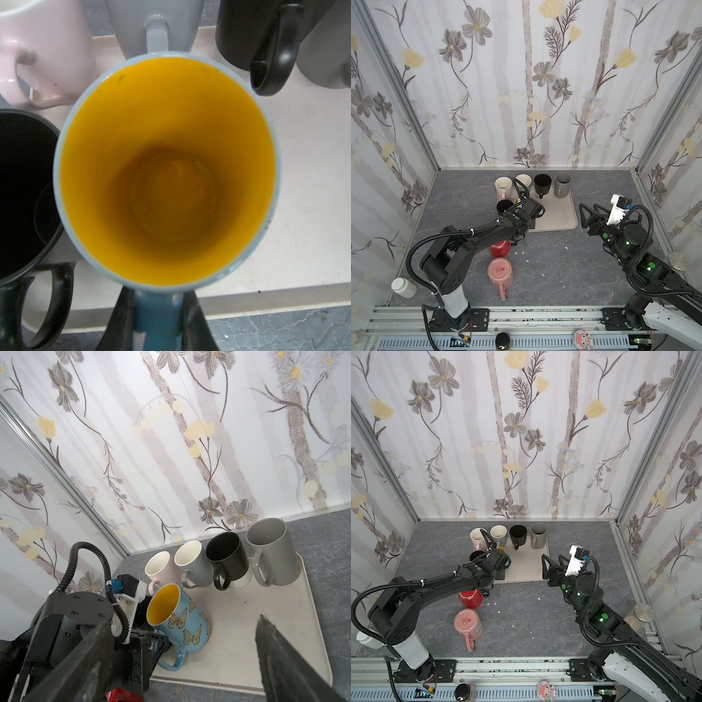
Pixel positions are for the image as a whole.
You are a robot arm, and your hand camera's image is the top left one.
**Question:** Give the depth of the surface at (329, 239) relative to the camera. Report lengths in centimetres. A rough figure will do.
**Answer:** 18 cm

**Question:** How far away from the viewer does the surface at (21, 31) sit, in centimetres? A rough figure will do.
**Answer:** 11 cm

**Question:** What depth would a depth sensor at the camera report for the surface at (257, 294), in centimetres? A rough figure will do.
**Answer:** 17 cm

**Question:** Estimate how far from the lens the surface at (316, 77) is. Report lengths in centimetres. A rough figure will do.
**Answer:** 21 cm

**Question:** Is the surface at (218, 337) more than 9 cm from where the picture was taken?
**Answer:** yes

